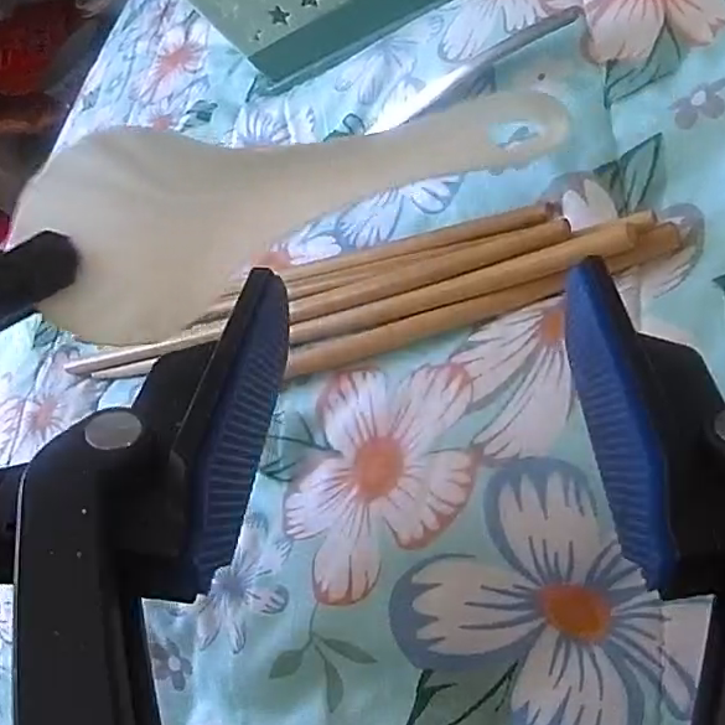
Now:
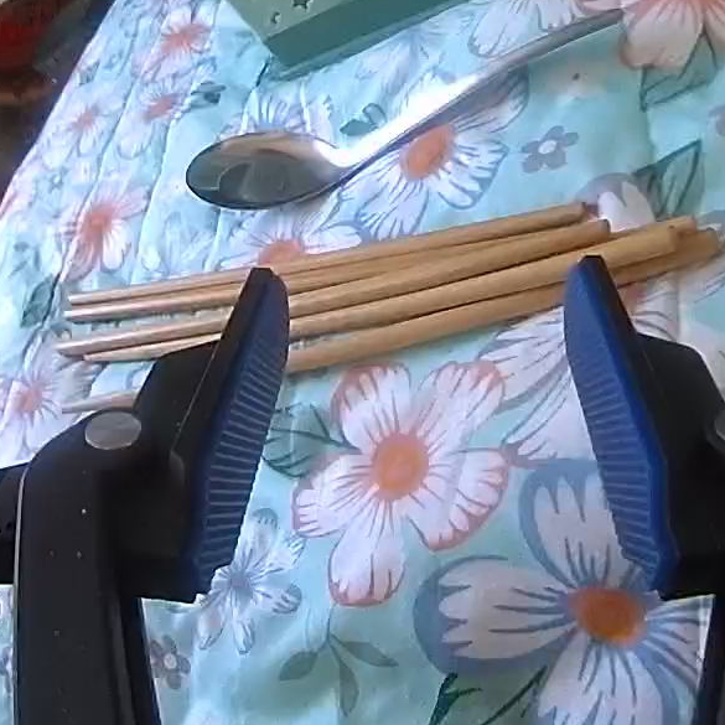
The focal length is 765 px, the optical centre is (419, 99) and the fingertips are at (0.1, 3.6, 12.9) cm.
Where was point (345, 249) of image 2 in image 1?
[326, 258]
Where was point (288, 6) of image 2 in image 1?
[268, 23]
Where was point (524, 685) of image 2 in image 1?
[498, 681]
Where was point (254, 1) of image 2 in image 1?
[235, 20]
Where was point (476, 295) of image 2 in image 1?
[447, 298]
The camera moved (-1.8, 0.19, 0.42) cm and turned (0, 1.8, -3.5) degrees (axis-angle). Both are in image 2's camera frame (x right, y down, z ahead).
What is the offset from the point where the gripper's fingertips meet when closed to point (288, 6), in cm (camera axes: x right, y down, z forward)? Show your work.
Same point in image 1: (268, 23)
Lens distortion: small
Corrected for the turn = (268, 23) rotated by (0, -1.8, 3.5) degrees = (248, 13)
Parallax in x = 248 - 288 = -40 px
Pixels from centre = 248 - 419 = -171 px
Depth = (focal length × move right - pixels from centre × move ahead) / parallax = (765 × (-1.8) - (-171) × 0.42) / (-40) = (-1377 - (-71.82)) / (-40) = -1305.18 / (-40) = 32.6 cm
Right of the camera = (x - centre x) × depth / focal length = (288 - 419) × 32.6 / 765 = -5.6 cm
Down from the camera = (y - centre y) × depth / focal length = (6 - 99) × 32.6 / 765 = -4.0 cm
Offset = (right, down, depth) - fingertips = (-5.6, -4.0, 32.6) - (0.1, 3.6, 12.9) = (-5.7, -7.6, 19.7) cm
Between the fingers? no
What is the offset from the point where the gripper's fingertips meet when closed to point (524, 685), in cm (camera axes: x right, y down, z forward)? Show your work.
Same point in image 1: (498, 681)
Lens distortion: too large to triangulate
Estimated depth ≈ 12.9 cm
Right of the camera ≈ 2.3 cm
Down from the camera ≈ 12.8 cm
Offset = (right, down, depth) - fingertips = (2.3, 12.8, 12.9) - (0.1, 3.6, 12.9) = (2.2, 9.2, 0.0) cm
Between the fingers? no
